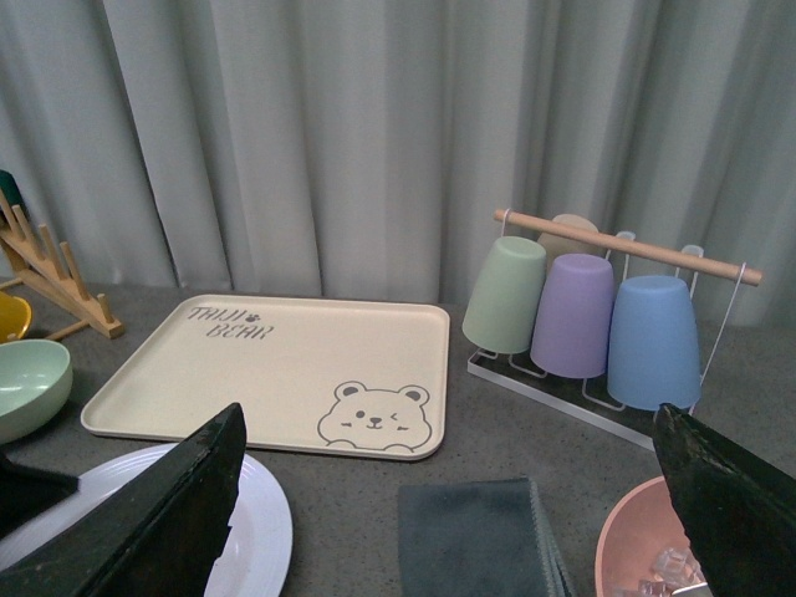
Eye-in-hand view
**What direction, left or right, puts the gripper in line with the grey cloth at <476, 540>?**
right

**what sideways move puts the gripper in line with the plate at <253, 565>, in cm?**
left: 11.3 cm

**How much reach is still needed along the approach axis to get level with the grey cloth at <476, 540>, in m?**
0.163 m

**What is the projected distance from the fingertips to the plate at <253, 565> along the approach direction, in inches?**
5.3 in

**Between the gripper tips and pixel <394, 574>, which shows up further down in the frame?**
pixel <394, 574>

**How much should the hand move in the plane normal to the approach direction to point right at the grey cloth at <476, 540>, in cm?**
right: 5.2 cm, down: 27.9 cm

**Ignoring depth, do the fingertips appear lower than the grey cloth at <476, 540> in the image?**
no

